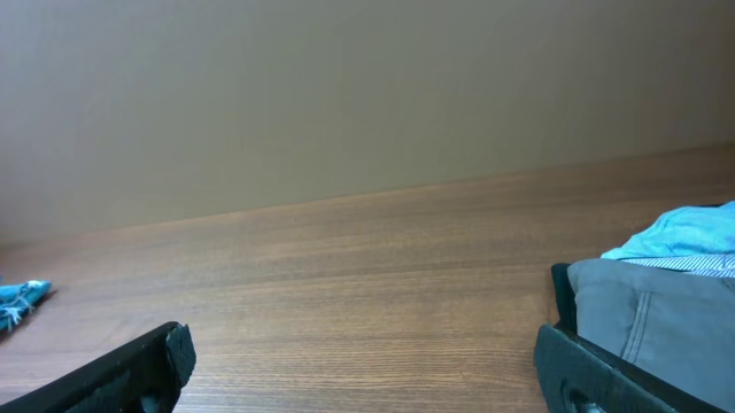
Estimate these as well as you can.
camera-to-point 256,378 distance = 13 inches
point 539,291 depth value = 14 inches
foreground pick, point 225,180 vs point 515,84 = point 515,84
point 473,180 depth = 23 inches
depth at point 66,139 = 27 inches
estimated depth of point 161,103 = 24 inches
d(point 256,378, point 66,139) = 25 inches
